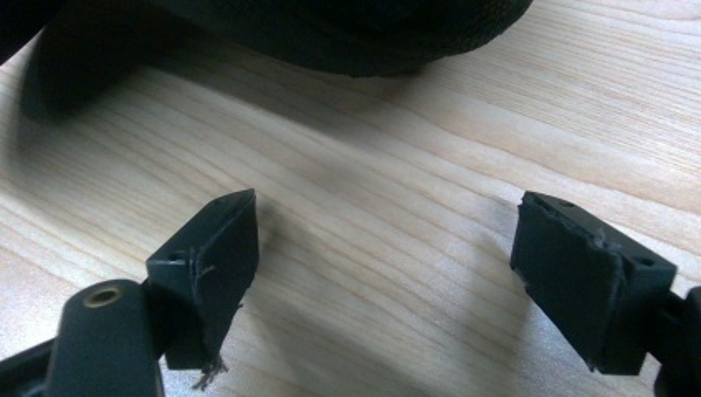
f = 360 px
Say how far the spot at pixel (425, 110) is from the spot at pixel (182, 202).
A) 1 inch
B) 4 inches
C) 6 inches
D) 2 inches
B)
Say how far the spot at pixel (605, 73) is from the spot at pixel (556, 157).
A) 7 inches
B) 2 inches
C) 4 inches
B)
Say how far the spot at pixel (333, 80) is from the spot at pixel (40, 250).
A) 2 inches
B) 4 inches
B)
